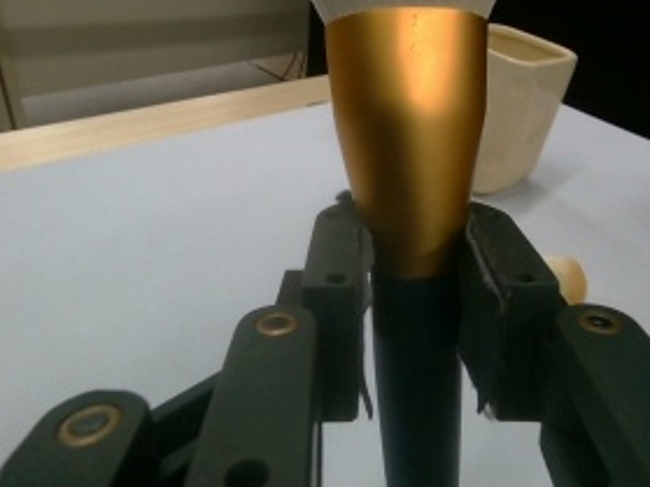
[request] Before I do anything, I need to know how wide the gold ferrule is. (Unit: inches) Just the number.
[reply] 0.8
[request] Distance of the cup from the lens in inches? Just the number.
[reply] 12.8
[request] What's the overall length of the gold ferrule in inches? Just the number.
[reply] 1.6
